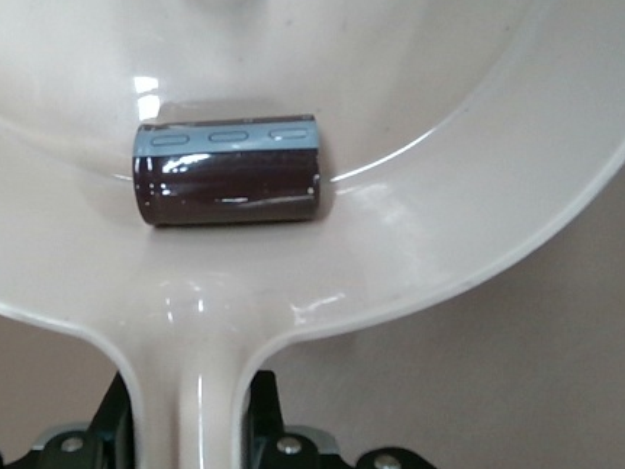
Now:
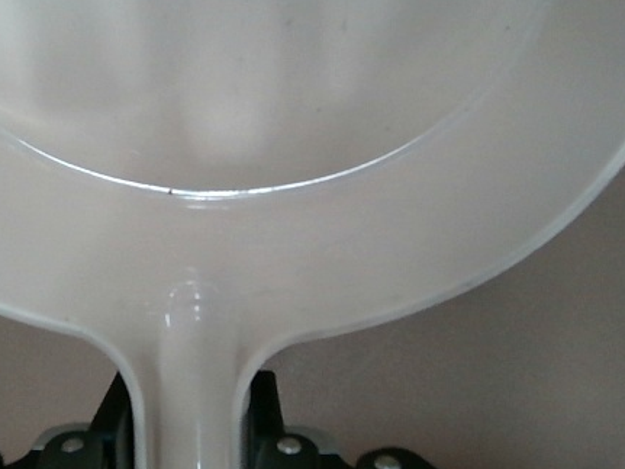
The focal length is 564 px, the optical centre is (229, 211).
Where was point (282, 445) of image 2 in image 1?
on the gripper
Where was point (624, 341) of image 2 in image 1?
out of view
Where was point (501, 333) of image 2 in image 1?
[623, 417]
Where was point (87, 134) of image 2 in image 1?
hidden
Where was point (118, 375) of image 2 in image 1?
on the gripper
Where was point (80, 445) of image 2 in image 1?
on the gripper
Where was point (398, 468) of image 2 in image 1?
on the gripper
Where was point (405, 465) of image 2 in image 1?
on the gripper
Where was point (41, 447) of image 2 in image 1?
on the gripper
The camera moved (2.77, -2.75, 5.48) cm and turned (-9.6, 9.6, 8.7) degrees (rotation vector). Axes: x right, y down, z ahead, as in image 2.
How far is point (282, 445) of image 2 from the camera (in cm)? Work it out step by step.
Same point in image 1: it moves with the camera, so can't triangulate
Estimated depth ~ 11.7 cm
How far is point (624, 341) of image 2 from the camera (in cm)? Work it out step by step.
Same point in image 1: out of view, so can't triangulate
Estimated depth ~ 23.2 cm
